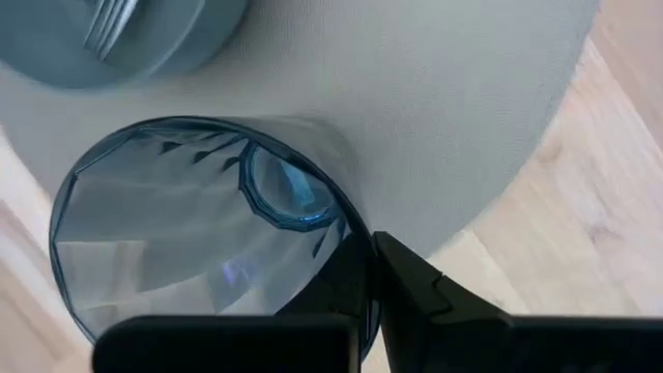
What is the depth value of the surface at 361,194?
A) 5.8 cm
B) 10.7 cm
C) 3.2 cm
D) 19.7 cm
D
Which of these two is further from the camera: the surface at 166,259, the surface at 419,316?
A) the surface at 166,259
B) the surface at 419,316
A
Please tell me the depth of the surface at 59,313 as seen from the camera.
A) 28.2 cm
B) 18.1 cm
A
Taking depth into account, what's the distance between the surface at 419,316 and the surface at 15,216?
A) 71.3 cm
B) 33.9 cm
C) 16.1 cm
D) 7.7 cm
B
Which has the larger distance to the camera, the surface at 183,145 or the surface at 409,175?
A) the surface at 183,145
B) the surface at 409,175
B
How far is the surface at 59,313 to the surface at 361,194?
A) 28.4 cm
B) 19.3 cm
A
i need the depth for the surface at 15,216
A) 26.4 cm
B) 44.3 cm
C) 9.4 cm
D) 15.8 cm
A
